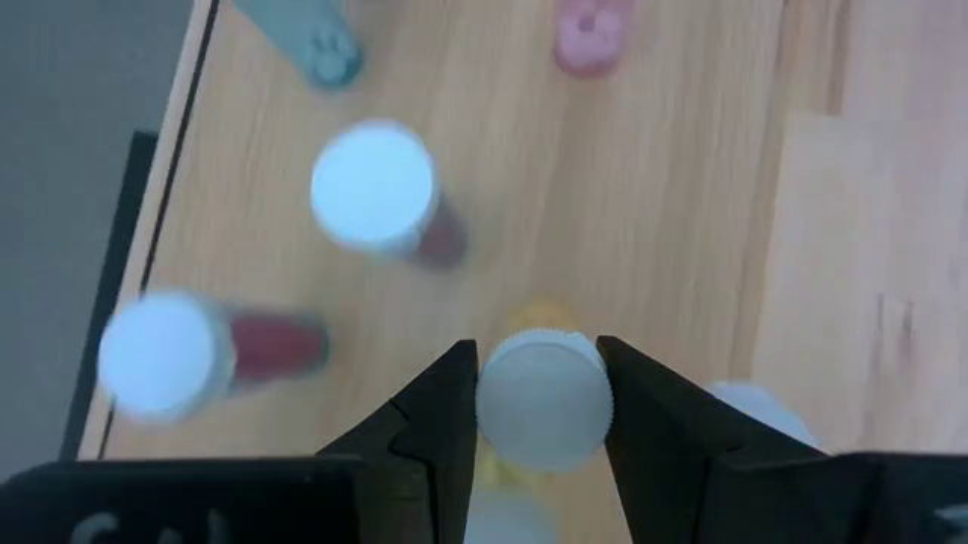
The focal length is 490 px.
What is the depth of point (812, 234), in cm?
19.4
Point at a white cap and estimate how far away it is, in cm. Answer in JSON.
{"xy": [542, 386], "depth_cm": 9.2}
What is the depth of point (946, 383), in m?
0.184
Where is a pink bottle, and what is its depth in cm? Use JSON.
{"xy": [580, 24], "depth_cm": 16.1}
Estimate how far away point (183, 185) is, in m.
0.170
